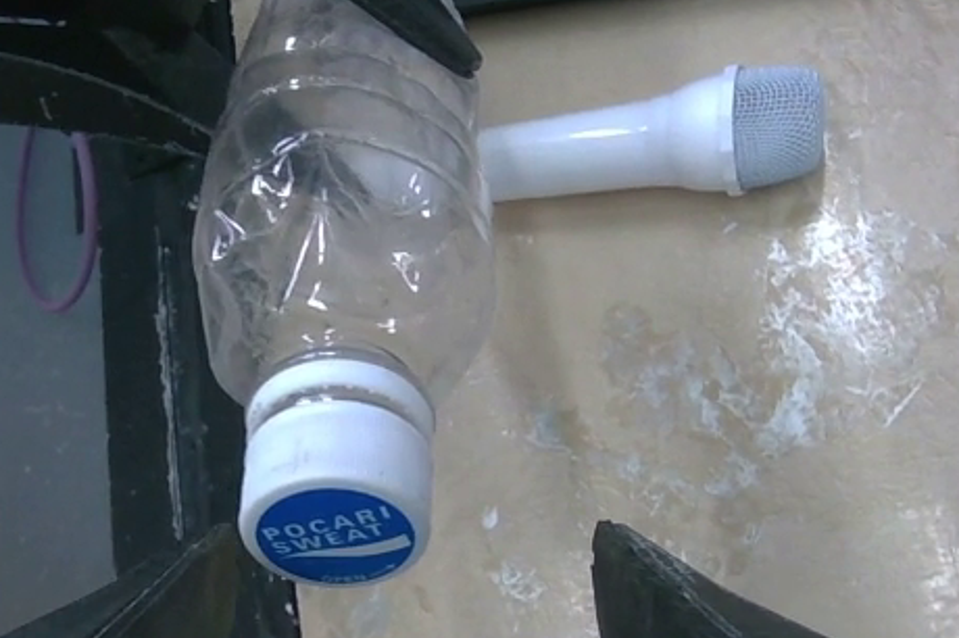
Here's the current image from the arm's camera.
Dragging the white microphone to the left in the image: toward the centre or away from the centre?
Toward the centre
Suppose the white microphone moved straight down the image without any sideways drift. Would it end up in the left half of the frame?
No
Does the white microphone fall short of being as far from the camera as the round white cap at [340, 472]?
No
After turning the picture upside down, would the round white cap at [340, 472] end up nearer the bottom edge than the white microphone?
No
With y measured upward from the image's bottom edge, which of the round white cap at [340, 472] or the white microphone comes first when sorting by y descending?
The white microphone
